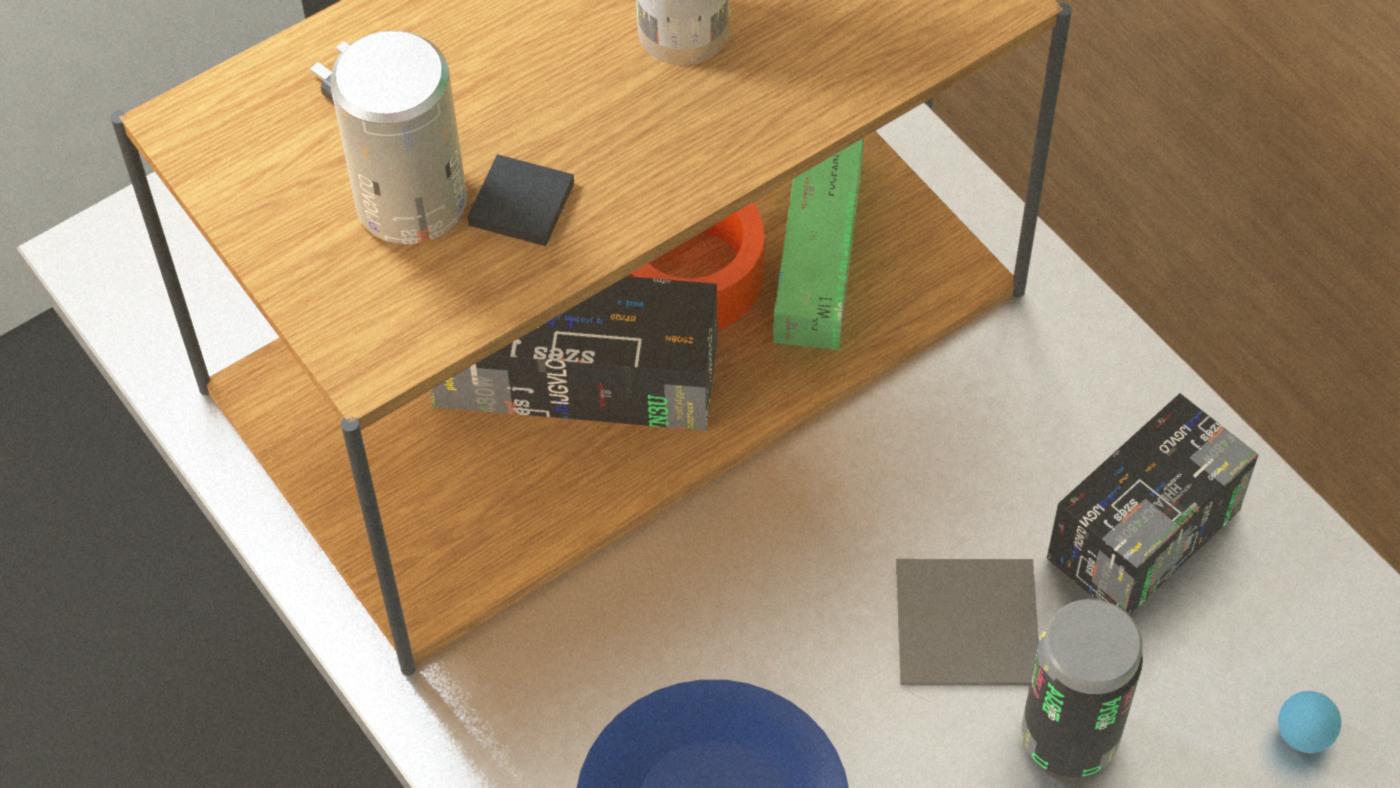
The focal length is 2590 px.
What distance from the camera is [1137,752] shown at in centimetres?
167.6

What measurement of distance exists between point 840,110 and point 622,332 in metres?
0.263

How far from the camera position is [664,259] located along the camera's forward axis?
1875 millimetres

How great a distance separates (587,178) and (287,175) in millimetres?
180

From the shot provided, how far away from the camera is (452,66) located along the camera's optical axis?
5.225 ft

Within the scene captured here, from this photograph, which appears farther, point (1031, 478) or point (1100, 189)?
point (1100, 189)

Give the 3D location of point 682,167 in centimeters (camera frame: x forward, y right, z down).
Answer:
(154.8, -1.0, -13.6)

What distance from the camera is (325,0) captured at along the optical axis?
3070 millimetres

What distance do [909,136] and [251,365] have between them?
520 millimetres

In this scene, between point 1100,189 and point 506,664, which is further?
point 1100,189

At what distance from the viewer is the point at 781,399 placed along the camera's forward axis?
71.24 inches

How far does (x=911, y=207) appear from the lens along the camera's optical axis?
189.8cm

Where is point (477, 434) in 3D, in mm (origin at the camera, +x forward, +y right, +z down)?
(1797, -155, 28)

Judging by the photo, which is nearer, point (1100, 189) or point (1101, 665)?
point (1101, 665)

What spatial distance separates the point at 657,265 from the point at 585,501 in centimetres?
20.3

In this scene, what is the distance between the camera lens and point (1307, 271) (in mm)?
2218

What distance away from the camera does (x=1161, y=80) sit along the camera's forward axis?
7.390 feet
